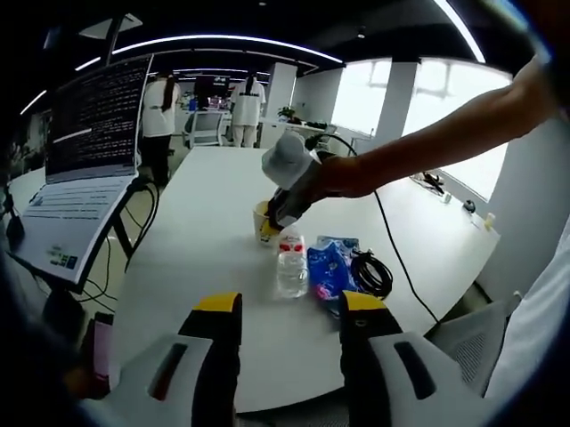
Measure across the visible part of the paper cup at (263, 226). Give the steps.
True span ≈ 8.9 cm
Endpoints: (256, 205), (270, 245)
Span in pixels = √((270 − 256)² + (245 − 205)²) = 42 px
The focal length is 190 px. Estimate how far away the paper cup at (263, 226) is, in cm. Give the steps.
Depth = focal length × true span ÷ span in pixels = 190 × 8.9 ÷ 42 = 40.3 cm
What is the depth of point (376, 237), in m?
0.502
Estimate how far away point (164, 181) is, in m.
1.905
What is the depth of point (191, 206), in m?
0.466
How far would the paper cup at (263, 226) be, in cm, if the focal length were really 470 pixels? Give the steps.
Depth = focal length × true span ÷ span in pixels = 470 × 8.9 ÷ 42 = 99.6 cm
